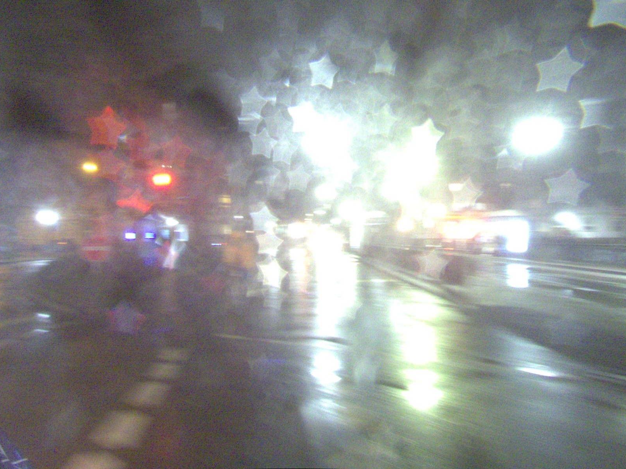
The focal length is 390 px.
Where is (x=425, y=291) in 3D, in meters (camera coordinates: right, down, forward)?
(2.92, 1.44, 10.27)

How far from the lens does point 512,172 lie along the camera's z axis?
184 ft

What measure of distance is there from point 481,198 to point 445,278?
173 feet

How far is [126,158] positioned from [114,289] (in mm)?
12522

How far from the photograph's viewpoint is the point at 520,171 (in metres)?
49.9

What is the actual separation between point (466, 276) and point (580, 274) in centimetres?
962

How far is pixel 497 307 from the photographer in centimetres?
789

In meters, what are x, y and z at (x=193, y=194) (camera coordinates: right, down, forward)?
(-2.45, -0.79, 7.88)

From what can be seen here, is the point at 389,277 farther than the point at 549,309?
Yes

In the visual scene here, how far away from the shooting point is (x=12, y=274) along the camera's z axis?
56.4 feet

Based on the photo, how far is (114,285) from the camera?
30.6 ft

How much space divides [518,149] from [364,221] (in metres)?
42.2

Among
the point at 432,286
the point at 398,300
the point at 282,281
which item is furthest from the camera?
the point at 282,281

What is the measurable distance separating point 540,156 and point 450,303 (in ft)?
179

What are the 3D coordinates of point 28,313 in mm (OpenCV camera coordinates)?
(-5916, 1595, 7893)

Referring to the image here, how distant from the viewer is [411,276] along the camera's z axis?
13.0 metres

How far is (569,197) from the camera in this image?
171 feet

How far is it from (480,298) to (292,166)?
1221 inches

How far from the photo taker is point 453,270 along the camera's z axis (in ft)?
32.0

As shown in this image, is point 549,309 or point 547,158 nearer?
point 549,309

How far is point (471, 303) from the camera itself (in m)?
8.28

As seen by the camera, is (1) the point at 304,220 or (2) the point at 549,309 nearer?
(2) the point at 549,309

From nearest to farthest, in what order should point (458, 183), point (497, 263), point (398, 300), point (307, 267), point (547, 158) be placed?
point (398, 300)
point (307, 267)
point (497, 263)
point (547, 158)
point (458, 183)
